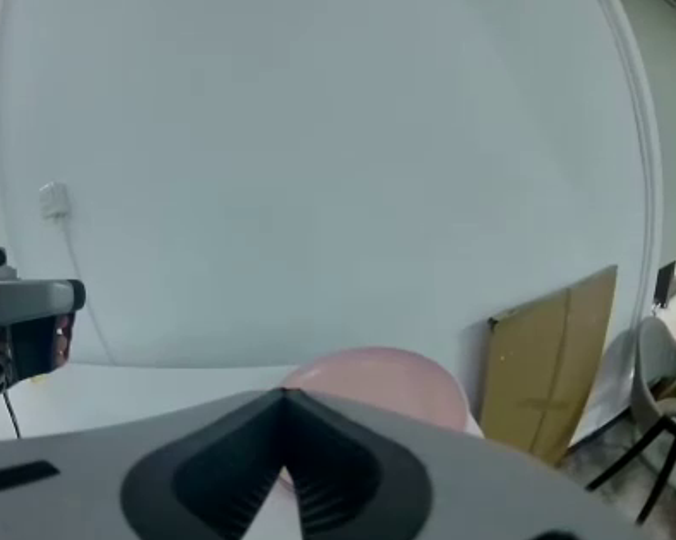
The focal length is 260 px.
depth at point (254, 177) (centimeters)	50
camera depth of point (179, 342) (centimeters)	58
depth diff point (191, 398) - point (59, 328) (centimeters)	27
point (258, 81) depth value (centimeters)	45
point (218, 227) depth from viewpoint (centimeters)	52
